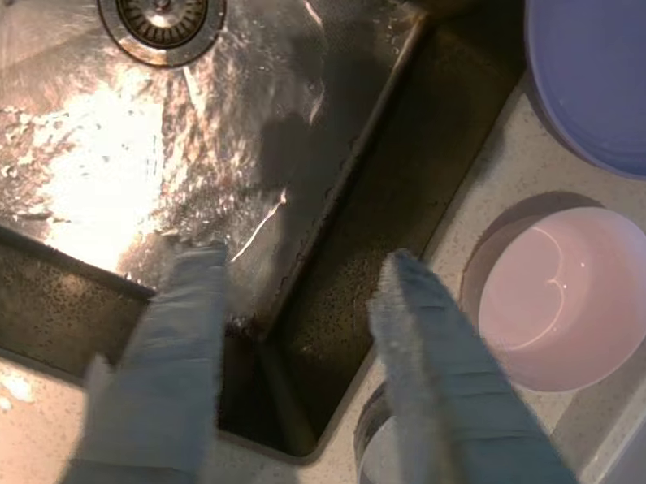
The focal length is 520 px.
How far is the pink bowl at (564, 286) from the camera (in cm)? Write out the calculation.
Real size ≈ 11.1 cm
Edges: (525, 228), (618, 367)
Size in pixels = √((618 - 525)² + (367 - 228)²) = 167 px
Distance = focal length · real size / size in pixels = 520 · 11.1 / 167 = 34.6 cm
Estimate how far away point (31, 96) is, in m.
0.498
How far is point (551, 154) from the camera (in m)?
0.341
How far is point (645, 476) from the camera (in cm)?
36.2
